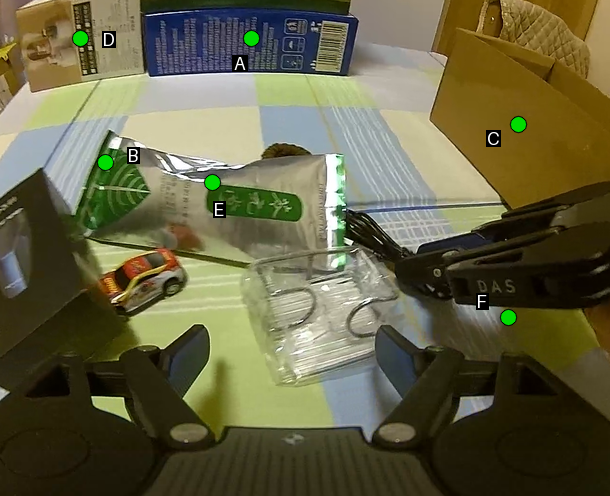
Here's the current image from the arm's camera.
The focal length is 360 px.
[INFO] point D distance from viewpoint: 33.2 cm
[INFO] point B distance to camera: 22.5 cm
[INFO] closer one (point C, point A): point C
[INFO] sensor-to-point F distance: 22.8 cm
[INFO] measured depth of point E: 21.2 cm
